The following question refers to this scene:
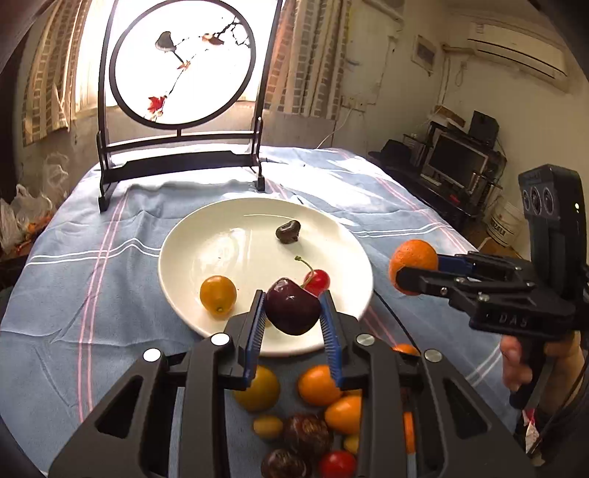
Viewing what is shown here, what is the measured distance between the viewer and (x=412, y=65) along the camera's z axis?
1067 mm

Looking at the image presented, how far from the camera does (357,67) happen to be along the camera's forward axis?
1017 mm

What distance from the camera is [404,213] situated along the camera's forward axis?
0.492 meters

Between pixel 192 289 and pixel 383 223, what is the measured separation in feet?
1.257

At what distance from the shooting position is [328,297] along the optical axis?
4.40 inches

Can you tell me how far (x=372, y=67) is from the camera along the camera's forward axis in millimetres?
1037

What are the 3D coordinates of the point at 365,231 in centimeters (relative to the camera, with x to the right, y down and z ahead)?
(13.6, -1.8, 40.5)

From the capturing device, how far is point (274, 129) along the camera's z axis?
3.676 ft

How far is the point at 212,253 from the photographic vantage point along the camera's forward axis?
0.925 ft

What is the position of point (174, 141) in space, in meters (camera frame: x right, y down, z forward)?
(-0.240, -0.205, 0.385)

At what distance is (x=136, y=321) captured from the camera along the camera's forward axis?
182 mm

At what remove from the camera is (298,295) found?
10.7cm

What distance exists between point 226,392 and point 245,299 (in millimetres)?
106

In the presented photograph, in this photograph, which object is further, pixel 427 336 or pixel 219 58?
pixel 219 58

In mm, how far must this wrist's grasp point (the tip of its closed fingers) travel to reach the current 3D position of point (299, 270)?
158

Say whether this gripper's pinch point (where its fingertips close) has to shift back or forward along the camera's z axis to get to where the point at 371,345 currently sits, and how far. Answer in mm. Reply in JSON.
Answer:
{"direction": "back", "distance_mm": 57}

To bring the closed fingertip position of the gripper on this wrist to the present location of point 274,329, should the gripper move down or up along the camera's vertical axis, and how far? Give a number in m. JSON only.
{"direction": "down", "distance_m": 0.052}

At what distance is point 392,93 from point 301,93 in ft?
2.507

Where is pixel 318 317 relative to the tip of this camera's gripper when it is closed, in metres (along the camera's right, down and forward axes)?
(0.013, 0.003, -0.023)

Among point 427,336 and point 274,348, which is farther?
point 427,336

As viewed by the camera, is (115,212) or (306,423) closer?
(306,423)

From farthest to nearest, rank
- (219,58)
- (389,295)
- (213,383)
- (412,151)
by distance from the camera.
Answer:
(412,151) > (219,58) > (389,295) > (213,383)

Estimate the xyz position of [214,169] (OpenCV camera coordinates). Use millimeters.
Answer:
(-190, -177, 515)

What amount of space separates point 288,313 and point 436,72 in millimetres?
2052

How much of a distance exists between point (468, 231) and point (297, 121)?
1.178m

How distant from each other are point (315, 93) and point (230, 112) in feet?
1.434

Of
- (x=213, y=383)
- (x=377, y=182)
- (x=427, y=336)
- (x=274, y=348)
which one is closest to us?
(x=213, y=383)
